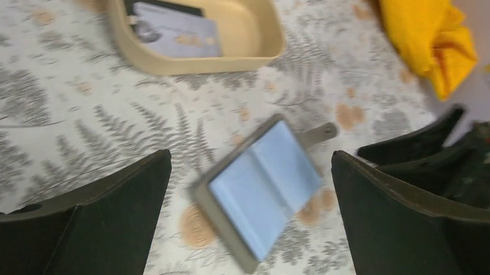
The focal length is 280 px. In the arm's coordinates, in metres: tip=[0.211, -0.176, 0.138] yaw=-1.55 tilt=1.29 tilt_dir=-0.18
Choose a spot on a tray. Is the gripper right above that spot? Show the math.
Tray: at (234, 2)
Going straight down, the gripper lands at: (169, 184)
Gap right in the image ~ 0.055 m
Gap up in the image ~ 0.230 m
Image right, in the arm's axes = (cos(yaw), sin(yaw)) = (cos(-1.55), sin(-1.55)) = (0.021, -1.000)
Image up, in the arm's axes = (-sin(yaw), cos(yaw)) = (1.000, 0.021)
Move = gap right * image right + gap up * image up = 0.055 * (0.021, -1.000) + 0.230 * (1.000, 0.021) = (0.231, -0.050) m
Goal = tip + move = (0.211, -0.176) + (0.231, -0.050) = (0.442, -0.226) m
Length of the move = sqrt(0.231**2 + (-0.050)**2) = 0.236 m
Lined up (within 0.02 m)? 0.236 >= 0.02, so no
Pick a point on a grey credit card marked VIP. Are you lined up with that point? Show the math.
Grey credit card marked VIP: at (176, 32)
Going straight down, the gripper lands at: (169, 184)
Gap right in the image ~ -0.016 m (measured in the arm's xy plane; from this camera angle, the point appears right of the landing spot)
Gap up in the image ~ 0.142 m
Image right, in the arm's axes = (cos(yaw), sin(yaw)) = (cos(-1.55), sin(-1.55)) = (0.021, -1.000)
Image up, in the arm's axes = (-sin(yaw), cos(yaw)) = (1.000, 0.021)
Move = gap right * image right + gap up * image up = -0.016 * (0.021, -1.000) + 0.142 * (1.000, 0.021) = (0.142, 0.019) m
Goal = tip + move = (0.211, -0.176) + (0.142, 0.019) = (0.353, -0.157) m
Length of the move = sqrt(0.142**2 + 0.019**2) = 0.143 m
Lined up (within 0.02 m)? 0.143 >= 0.02, so no
